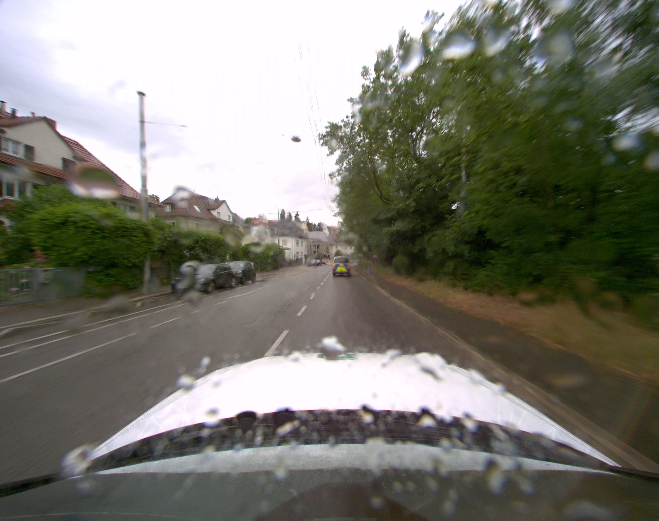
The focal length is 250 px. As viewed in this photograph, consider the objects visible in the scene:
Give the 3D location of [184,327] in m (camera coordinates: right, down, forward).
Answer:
(-3.58, 1.60, 5.88)

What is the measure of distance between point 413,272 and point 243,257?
70.7 feet

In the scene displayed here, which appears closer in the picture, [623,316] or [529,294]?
[623,316]

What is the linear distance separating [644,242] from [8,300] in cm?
1799

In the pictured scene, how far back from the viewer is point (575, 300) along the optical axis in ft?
18.0

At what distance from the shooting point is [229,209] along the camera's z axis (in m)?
43.2

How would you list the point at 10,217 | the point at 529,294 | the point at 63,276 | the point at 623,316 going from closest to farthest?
the point at 623,316, the point at 529,294, the point at 63,276, the point at 10,217

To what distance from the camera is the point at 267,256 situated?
3196 cm

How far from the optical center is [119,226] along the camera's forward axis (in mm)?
10654

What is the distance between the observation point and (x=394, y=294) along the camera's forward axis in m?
10.1

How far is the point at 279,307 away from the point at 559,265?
7928 mm

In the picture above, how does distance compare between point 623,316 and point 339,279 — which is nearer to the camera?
point 623,316

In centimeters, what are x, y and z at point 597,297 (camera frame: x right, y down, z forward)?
(549, 79, 515)

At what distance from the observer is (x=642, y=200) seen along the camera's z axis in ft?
13.6

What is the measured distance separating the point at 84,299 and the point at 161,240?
5.98 m

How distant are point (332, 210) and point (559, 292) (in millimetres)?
28844

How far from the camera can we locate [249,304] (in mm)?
8852

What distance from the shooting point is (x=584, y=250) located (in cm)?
565

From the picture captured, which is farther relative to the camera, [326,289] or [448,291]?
[326,289]

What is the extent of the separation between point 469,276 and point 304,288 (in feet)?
26.7

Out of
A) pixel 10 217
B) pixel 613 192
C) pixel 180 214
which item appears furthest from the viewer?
pixel 180 214

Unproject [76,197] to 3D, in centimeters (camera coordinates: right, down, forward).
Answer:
(-1532, -364, 1469)

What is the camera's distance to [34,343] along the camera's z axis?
4914 millimetres
